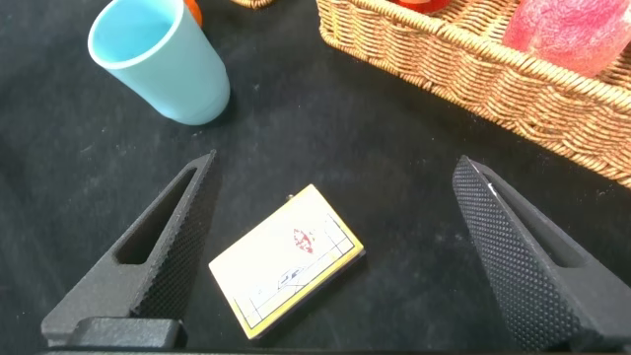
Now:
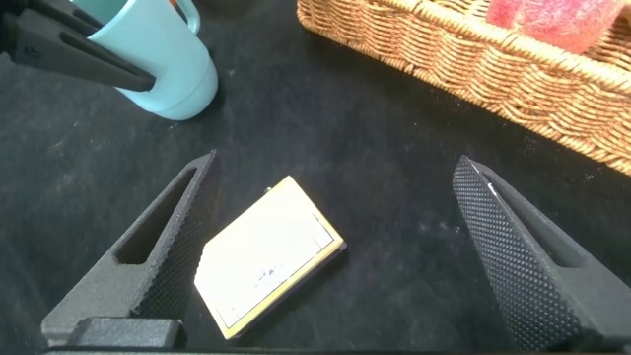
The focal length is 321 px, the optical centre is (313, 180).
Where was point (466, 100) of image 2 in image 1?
[482, 116]
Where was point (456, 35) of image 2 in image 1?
[476, 56]
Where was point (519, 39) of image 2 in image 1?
[536, 63]
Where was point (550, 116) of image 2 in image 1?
[564, 135]
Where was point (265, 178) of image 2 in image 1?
[288, 186]
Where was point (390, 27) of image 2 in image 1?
[412, 46]
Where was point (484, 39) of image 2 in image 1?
[503, 62]
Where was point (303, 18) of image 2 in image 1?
[325, 34]
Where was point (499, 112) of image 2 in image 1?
[514, 130]
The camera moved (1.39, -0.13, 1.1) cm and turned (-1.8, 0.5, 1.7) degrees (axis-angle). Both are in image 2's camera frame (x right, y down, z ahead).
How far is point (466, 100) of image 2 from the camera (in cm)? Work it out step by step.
In image 1: (482, 116)
Lens distortion: small
Without the rotation = (482, 116) rotated by (1.8, -0.5, -1.7) degrees = (477, 101)
Parallax in x = 477 - 466 = 11 px
Pixels from centre = 477 - 313 = 164 px
Depth = (focal length · move right - pixels from centre · move ahead) / parallax = (321 · 1.39 - 164 · 1.1) / 11 = (446.19 - 180.4) / 11 = 265.79 / 11 = 24.2 cm
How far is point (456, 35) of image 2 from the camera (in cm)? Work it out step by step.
In image 1: (476, 56)
Lens distortion: small
Without the rotation = (476, 56) rotated by (1.8, -0.5, -1.7) degrees = (471, 40)
Parallax in x = 471 - 456 = 15 px
Pixels from centre = 471 - 313 = 158 px
Depth = (focal length · move right - pixels from centre · move ahead) / parallax = (321 · 1.39 - 158 · 1.1) / 15 = (446.19 - 173.8) / 15 = 272.39 / 15 = 18.2 cm
